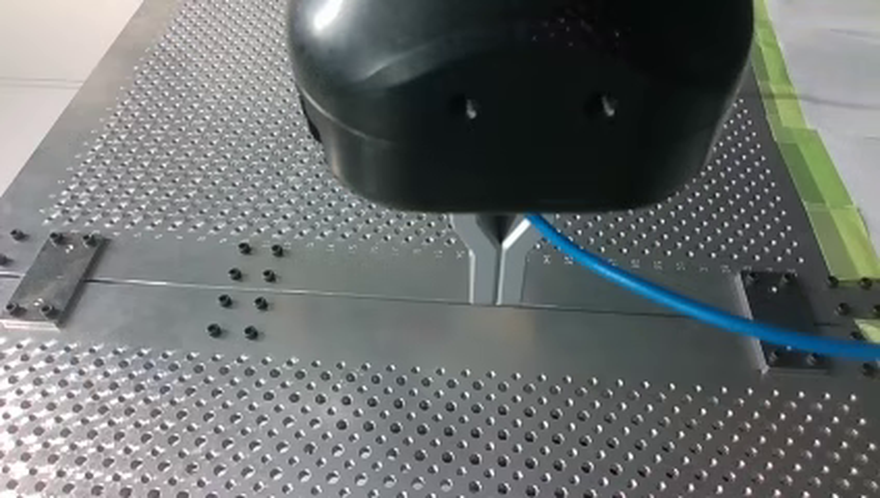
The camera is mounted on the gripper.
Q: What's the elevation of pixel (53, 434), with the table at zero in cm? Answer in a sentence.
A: Its height is 0.0 centimeters.
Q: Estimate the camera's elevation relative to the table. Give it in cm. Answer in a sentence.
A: The camera is at 43.6 centimeters.
